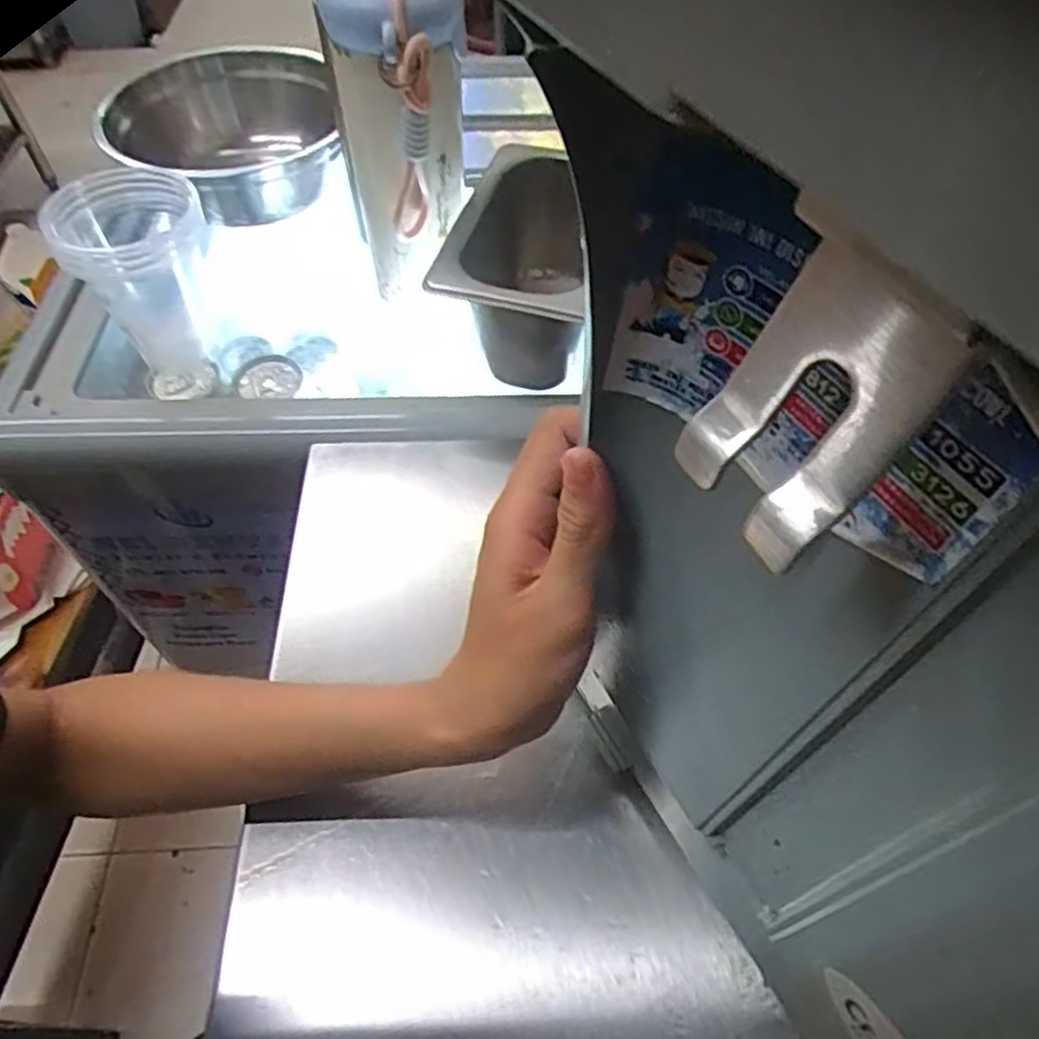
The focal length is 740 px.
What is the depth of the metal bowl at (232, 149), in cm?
61.5
